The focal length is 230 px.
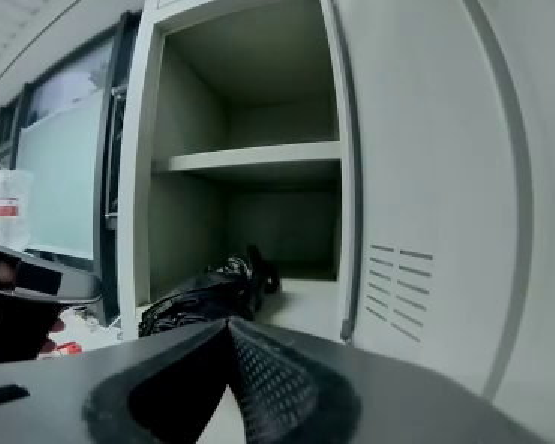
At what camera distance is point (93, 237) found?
1055mm

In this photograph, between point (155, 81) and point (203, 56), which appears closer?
point (155, 81)

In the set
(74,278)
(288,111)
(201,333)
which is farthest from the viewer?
(288,111)

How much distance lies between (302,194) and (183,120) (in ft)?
1.178

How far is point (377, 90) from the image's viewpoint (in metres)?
0.172

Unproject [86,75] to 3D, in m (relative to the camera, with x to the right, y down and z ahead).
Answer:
(-1.469, -1.161, 1.176)

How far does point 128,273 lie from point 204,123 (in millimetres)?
347

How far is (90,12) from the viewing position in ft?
3.092

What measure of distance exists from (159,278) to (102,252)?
1.118 m

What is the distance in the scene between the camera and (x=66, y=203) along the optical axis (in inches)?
45.77

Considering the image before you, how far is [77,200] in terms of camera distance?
44.71 inches

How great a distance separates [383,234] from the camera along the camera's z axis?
180 millimetres

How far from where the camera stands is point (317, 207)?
0.604 meters

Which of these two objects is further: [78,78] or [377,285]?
[78,78]

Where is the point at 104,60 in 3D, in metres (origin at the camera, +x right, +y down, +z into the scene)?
(-1.255, -1.217, 1.139)

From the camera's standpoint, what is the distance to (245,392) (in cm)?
9.4

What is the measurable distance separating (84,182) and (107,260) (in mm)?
552

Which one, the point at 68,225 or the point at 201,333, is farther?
the point at 68,225

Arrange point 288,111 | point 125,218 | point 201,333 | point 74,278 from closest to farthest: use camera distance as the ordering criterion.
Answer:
point 201,333 < point 74,278 < point 125,218 < point 288,111

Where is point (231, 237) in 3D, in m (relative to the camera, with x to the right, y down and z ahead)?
(-0.131, 0.047, 0.646)

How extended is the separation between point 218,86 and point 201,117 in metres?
0.104

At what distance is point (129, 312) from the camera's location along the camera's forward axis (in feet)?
0.798

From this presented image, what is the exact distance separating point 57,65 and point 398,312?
2978mm
